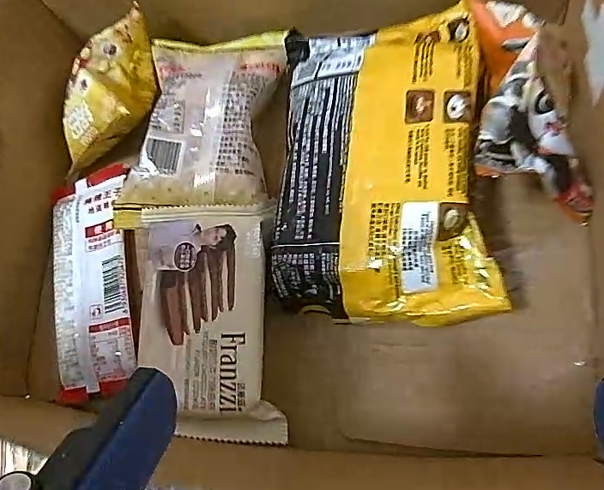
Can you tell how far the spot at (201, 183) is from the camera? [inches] Roughly 10.3 inches.
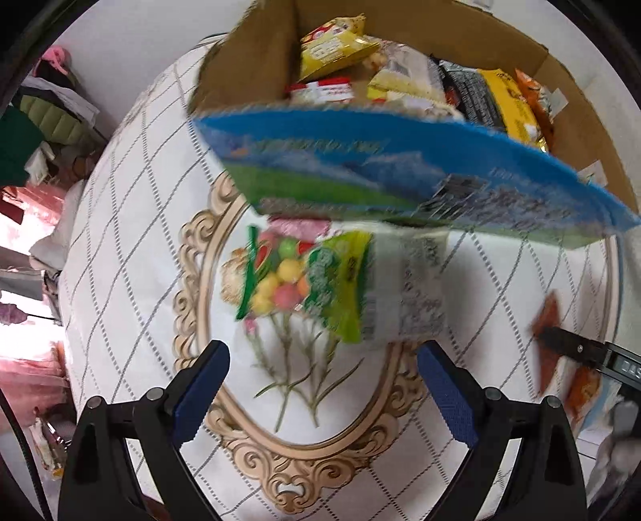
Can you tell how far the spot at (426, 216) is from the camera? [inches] Roughly 5.9 inches.
